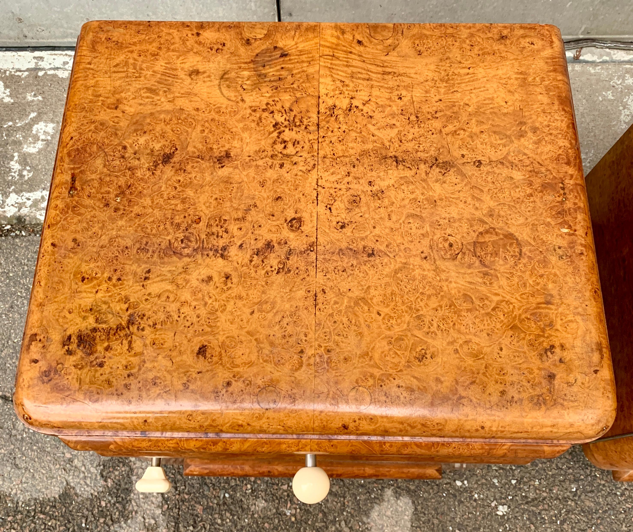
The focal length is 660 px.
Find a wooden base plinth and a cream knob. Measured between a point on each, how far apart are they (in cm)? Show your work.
Wooden base plinth: pixel (323, 462), depth ≈ 67.4 cm
Cream knob: pixel (311, 482), depth ≈ 54.0 cm
Gap in the image plane ≈ 2.6 cm
Depth gap = 67.4 - 54.0 = 13.4 cm
Distance = sqrt(gap in the image plane^2 + depth gap^2) = sqrt(2.6^2 + 13.4^2) = 13.6 cm
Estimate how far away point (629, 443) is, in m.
0.609
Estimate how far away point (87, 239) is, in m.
0.552
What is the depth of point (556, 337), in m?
0.524
